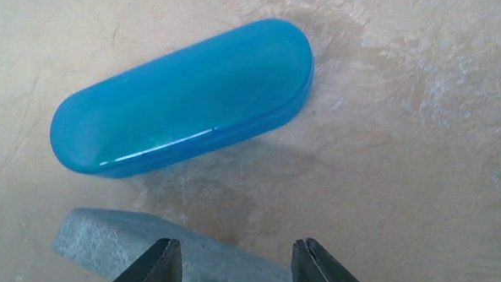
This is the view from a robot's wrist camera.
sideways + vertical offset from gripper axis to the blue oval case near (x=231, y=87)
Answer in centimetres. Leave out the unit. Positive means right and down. -0.4, -2.2
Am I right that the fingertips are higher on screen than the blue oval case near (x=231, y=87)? no
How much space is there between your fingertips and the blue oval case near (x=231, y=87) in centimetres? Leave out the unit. 9.9
